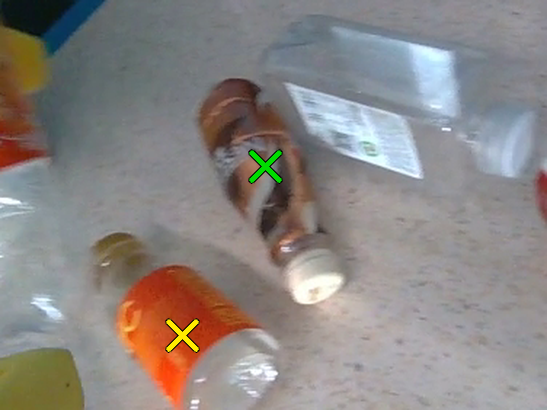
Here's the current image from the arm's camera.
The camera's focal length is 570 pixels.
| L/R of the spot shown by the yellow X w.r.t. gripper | left |
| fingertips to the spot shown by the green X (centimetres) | 26.3 |
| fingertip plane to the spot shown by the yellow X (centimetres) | 14.8 |
